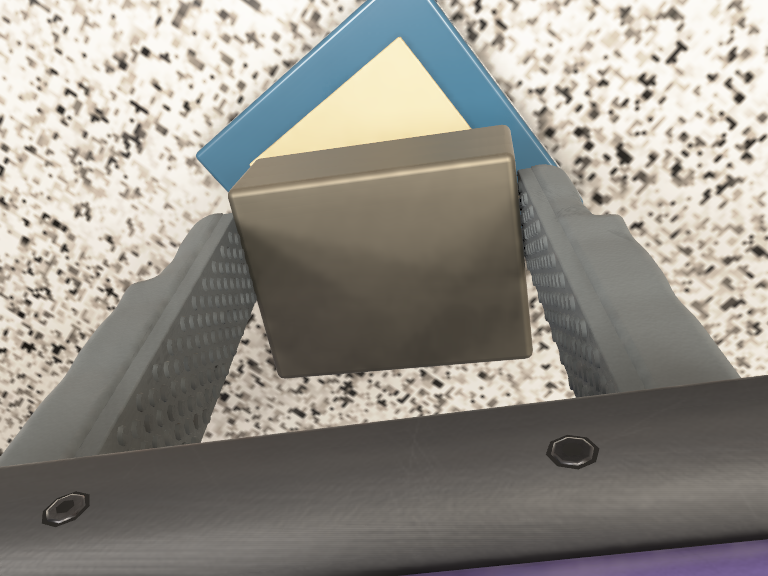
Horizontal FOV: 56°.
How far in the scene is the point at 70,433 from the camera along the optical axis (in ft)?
0.339

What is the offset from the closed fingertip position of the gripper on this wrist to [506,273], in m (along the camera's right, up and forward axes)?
(0.031, -0.010, -0.008)

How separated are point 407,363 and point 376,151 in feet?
0.184

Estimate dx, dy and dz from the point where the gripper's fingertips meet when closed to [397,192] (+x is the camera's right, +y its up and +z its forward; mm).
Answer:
(4, 9, -15)

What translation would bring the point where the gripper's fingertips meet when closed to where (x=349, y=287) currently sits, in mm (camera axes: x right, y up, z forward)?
(-8, -14, -2)

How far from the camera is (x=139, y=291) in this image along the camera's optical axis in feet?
0.479

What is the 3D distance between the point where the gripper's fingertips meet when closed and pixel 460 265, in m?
0.022

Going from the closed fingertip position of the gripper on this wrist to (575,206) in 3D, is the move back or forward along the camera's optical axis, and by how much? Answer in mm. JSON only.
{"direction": "back", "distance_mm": 37}

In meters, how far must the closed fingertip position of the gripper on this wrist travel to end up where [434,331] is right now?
0.029

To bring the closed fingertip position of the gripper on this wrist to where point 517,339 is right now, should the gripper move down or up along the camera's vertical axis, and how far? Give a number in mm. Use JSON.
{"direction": "down", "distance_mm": 27}

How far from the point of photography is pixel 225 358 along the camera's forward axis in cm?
15.9

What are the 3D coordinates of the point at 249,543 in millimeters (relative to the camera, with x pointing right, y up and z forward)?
(-12, -23, 64)

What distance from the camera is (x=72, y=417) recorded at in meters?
0.107

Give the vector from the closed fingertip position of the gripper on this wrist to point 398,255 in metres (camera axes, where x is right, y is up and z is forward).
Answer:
(0.004, -0.006, -0.007)

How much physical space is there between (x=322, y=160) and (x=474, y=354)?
0.064m

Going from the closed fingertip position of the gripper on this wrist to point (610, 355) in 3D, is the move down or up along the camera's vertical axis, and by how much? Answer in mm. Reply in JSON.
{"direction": "down", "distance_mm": 23}

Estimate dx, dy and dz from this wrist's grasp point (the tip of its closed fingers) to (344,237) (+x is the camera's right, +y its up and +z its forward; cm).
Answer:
(-0.9, -0.1, -0.8)

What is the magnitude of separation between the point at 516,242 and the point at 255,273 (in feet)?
0.217

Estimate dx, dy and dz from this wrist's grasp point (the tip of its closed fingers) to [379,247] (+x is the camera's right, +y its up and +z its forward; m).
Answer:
(-0.001, -0.004, -0.008)

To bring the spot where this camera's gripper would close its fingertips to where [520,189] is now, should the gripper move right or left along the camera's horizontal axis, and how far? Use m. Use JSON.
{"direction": "right", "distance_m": 0.033}
